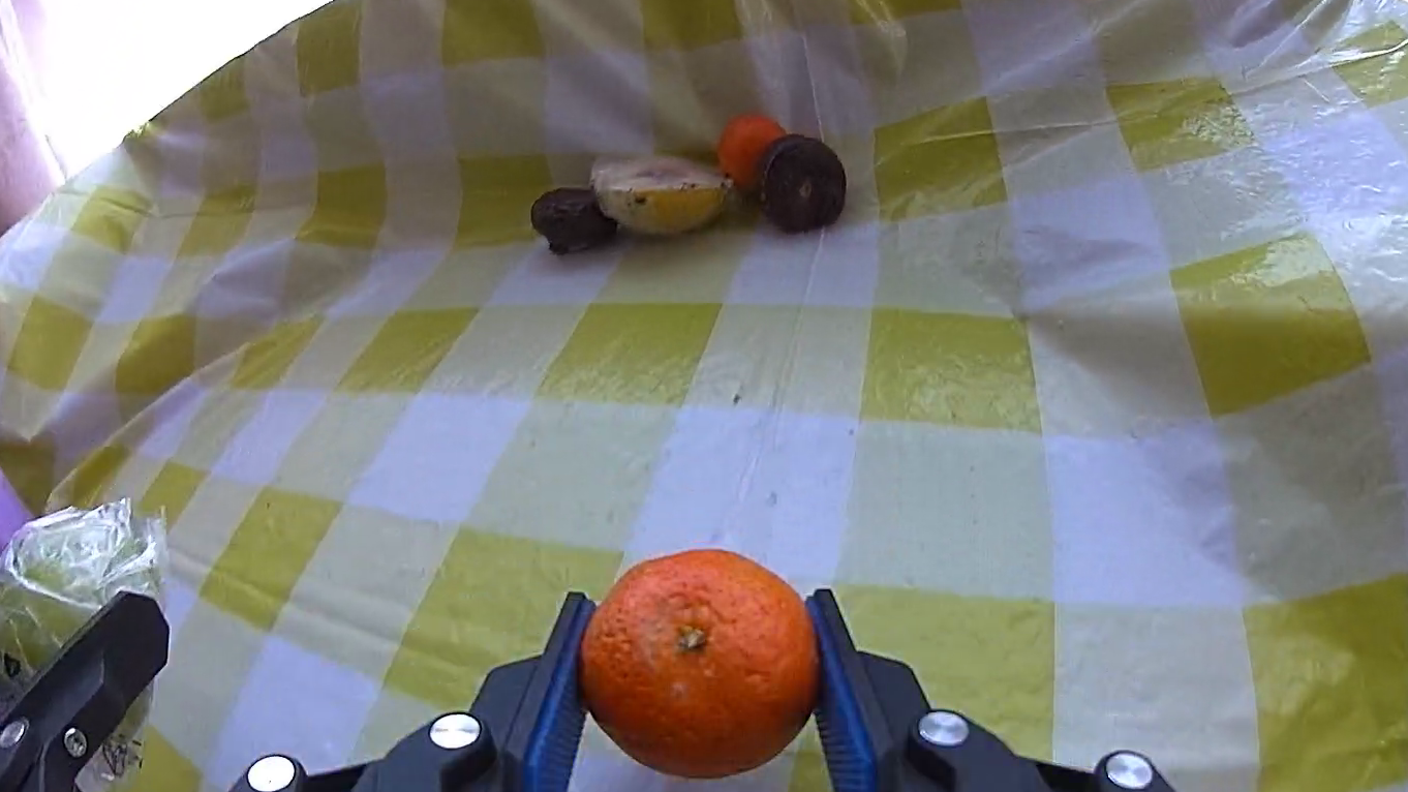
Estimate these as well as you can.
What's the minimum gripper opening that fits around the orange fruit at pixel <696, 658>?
~38 mm
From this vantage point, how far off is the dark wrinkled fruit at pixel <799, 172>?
~247 mm
